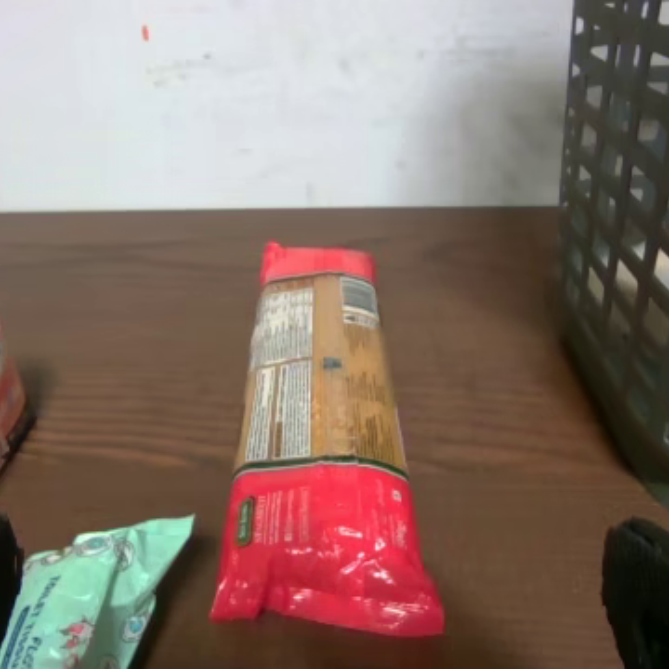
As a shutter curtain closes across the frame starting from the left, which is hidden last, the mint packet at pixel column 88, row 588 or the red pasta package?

The red pasta package.

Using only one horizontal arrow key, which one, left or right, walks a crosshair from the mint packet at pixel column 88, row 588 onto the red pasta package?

Right.

